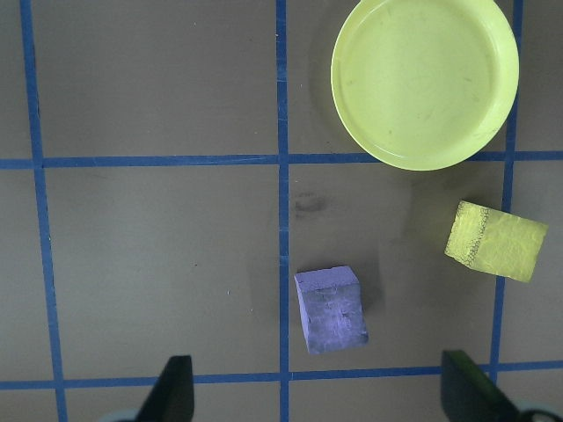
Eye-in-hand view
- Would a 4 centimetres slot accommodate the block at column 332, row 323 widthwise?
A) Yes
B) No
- B
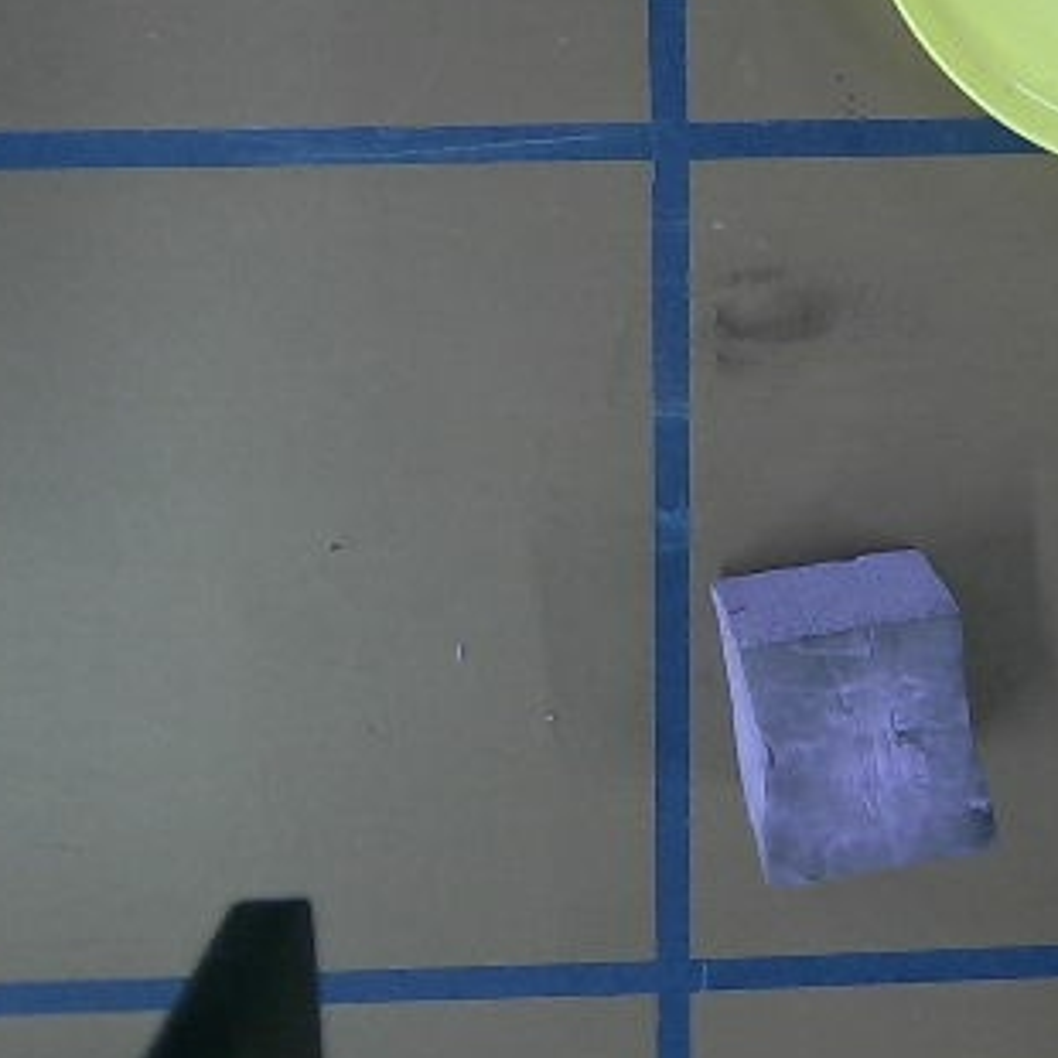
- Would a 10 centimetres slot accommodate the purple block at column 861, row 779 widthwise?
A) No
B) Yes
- B
